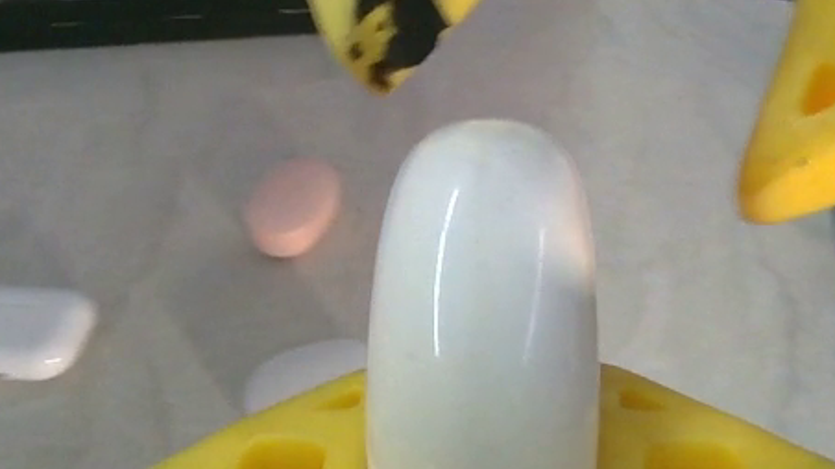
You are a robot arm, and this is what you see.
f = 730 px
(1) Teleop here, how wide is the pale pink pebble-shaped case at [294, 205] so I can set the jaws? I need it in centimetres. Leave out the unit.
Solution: 4
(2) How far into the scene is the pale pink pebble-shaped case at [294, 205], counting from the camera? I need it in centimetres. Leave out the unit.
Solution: 38
